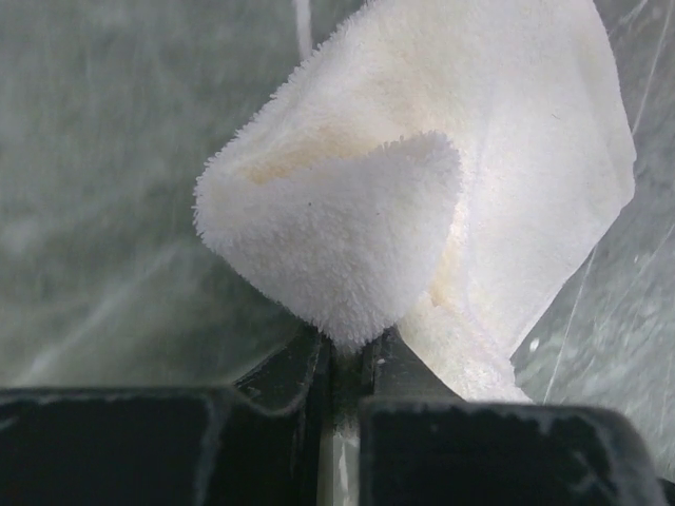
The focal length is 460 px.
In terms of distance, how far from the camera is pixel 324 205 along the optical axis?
4.43 inches

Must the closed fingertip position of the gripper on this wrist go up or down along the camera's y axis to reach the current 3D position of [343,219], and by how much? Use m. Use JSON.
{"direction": "up", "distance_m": 0.027}

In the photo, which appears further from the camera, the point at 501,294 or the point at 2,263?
the point at 501,294

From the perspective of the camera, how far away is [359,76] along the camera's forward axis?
0.448 ft

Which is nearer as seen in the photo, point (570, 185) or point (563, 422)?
point (563, 422)

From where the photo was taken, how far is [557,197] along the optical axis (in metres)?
0.192

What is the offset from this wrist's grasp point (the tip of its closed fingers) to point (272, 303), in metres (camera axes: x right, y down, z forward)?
(-0.028, -0.002, 0.005)

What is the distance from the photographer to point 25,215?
0.382ft

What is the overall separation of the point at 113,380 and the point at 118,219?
4.7 centimetres

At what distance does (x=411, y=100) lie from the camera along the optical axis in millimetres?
144

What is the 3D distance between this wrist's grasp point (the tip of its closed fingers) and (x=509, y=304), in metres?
0.084

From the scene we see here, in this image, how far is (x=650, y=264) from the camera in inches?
10.83

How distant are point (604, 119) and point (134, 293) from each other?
0.657 ft

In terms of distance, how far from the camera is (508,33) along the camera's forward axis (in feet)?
0.505

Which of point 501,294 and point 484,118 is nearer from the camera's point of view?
point 484,118

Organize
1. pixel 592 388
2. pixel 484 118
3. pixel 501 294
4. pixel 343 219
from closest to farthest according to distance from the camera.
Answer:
pixel 343 219, pixel 484 118, pixel 501 294, pixel 592 388

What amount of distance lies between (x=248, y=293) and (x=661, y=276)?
0.283 m

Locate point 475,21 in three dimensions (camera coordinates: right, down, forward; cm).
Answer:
(4.5, -7.6, 14.5)

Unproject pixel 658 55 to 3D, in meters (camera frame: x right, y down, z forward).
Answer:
(0.172, -0.106, 0.228)

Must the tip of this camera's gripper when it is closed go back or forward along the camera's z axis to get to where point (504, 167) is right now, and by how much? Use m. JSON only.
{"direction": "forward", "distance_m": 0.023}

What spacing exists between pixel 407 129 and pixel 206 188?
0.064m

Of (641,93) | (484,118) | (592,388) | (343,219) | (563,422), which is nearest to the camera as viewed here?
(563,422)

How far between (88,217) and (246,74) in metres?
0.058

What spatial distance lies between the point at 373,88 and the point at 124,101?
2.70 inches

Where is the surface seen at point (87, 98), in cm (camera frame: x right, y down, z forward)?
(-6.1, -3.8, 11.7)

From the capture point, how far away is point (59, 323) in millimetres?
126

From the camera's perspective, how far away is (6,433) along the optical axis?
1.34 inches
